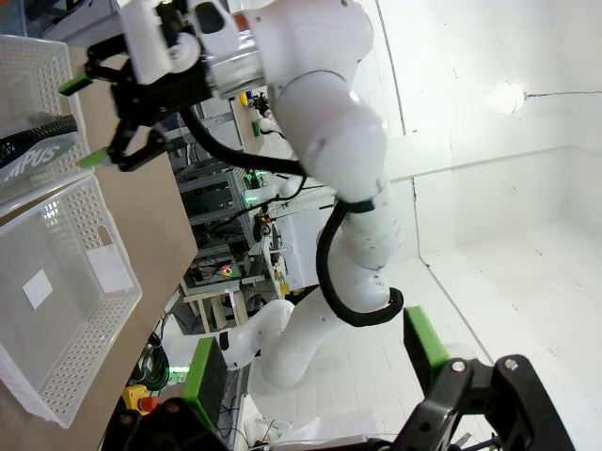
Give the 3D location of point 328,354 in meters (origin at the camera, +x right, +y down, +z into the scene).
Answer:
(0.276, 1.260, 3.317)

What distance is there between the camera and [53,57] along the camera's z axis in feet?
1.20

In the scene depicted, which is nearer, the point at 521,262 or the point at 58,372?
the point at 58,372

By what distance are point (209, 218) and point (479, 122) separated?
11.112ft

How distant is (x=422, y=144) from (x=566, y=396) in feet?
10.41

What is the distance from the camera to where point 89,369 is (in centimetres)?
34.5

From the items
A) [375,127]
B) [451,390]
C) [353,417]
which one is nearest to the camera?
[451,390]

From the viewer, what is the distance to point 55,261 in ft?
1.33

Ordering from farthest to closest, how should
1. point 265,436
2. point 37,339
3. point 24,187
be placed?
point 265,436
point 24,187
point 37,339

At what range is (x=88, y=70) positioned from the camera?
286 millimetres

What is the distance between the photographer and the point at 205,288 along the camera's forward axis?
2780 mm

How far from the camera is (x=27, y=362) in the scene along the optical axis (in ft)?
0.98

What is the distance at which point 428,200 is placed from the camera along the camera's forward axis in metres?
4.20

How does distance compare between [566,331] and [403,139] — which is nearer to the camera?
[566,331]

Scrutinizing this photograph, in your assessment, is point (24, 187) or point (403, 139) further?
point (403, 139)

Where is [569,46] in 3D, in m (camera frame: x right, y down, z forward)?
(3.565, -2.455, 3.020)

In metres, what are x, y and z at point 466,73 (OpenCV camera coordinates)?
(1.972, -1.885, 3.474)

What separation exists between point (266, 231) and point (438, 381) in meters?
2.80

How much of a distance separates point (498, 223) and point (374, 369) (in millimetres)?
2830

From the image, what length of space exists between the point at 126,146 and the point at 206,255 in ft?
8.67

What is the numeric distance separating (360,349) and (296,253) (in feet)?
3.81

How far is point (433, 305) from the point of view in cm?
364.4

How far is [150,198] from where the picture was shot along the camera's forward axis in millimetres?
765
